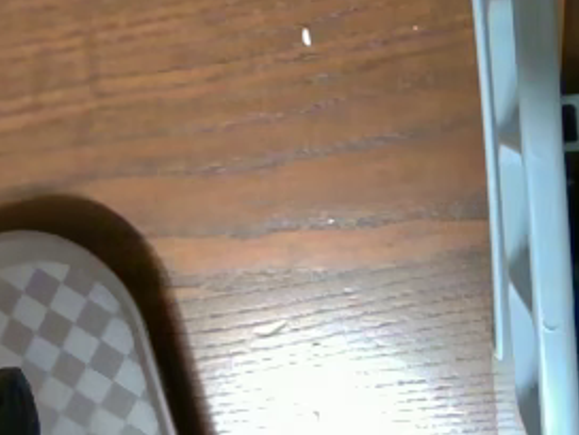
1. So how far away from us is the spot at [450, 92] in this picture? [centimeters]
24.6 cm
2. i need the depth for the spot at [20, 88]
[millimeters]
284 mm
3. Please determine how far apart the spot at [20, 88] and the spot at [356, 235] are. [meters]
0.147 m
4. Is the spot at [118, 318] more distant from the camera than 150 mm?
yes
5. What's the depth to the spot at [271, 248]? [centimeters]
27.2 cm
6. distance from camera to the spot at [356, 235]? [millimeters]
264 mm
